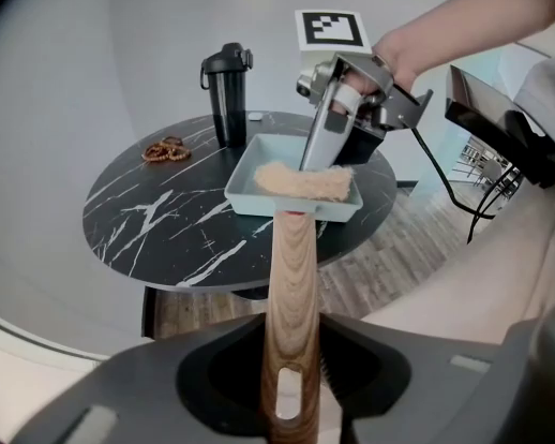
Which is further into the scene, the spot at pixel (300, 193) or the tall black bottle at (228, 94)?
the tall black bottle at (228, 94)
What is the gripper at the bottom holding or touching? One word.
Brush
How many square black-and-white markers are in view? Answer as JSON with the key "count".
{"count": 1}
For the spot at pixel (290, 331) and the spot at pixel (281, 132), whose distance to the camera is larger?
the spot at pixel (281, 132)
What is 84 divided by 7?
84 divided by 7 is 12.
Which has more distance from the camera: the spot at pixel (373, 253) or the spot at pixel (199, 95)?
the spot at pixel (373, 253)
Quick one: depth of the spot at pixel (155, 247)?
17.2 centimetres
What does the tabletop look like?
It is a round, black, marble-patterned tabletop with white veins.
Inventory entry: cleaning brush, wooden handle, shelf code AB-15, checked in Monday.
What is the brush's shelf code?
It's AB-15.
